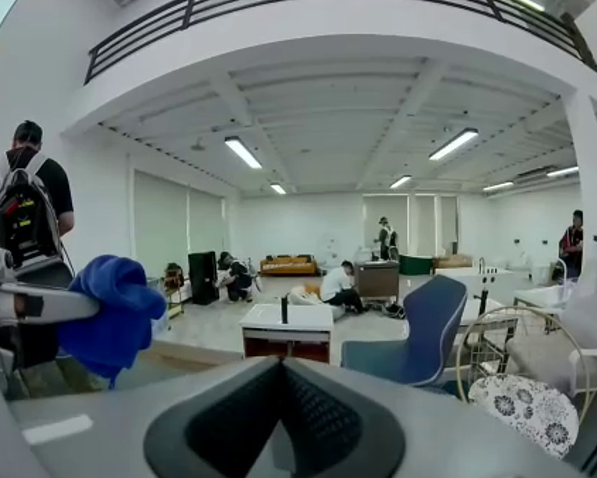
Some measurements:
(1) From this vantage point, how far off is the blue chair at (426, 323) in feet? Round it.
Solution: ~3 feet
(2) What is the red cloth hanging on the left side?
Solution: The cloth there is blue, not red.
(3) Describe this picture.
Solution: A wide-angle view of a bright white room with several people, scattered furniture and a balcony railing above, with a dark gripper in the foreground.
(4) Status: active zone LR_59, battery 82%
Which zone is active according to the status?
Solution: LR_59
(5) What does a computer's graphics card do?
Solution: It processes and produces the images shown on the screen.
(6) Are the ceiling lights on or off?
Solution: The ceiling lights are on.
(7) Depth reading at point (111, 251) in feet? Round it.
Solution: ~8 feet
